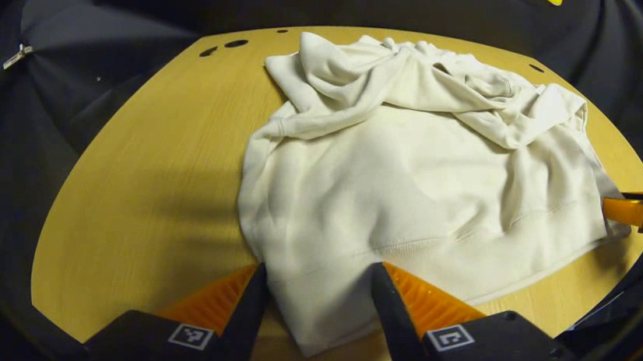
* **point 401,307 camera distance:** 93 millimetres.
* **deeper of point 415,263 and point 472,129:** Point 472,129.
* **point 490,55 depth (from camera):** 471 millimetres.
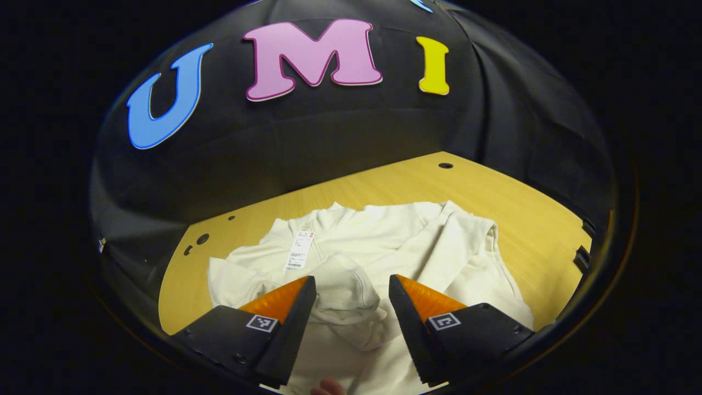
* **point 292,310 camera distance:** 83 millimetres.
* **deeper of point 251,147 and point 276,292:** Point 251,147.
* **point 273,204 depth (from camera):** 504 millimetres.
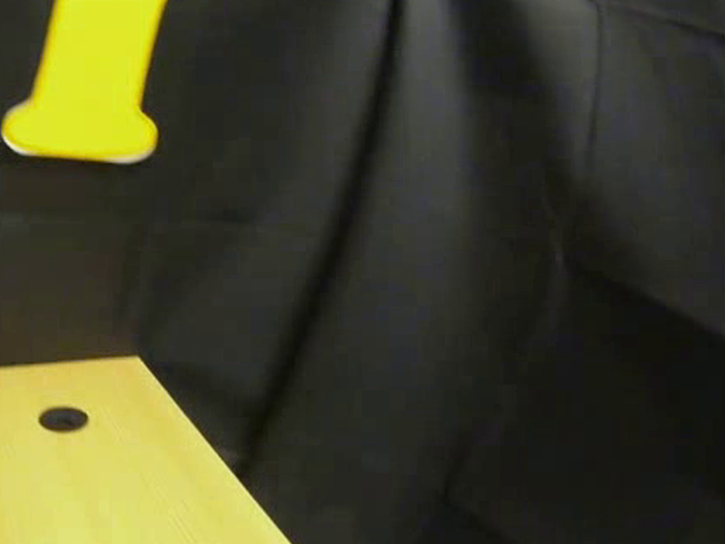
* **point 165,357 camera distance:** 717 millimetres.
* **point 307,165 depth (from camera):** 697 millimetres.
